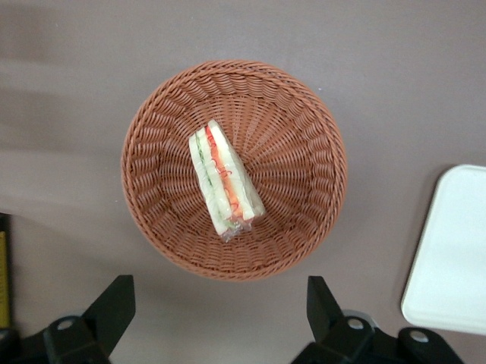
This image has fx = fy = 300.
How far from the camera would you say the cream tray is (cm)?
The cream tray appears at a camera distance of 44.8 centimetres.

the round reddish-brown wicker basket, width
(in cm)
From the image, the width of the round reddish-brown wicker basket is estimated at 28.8 centimetres.

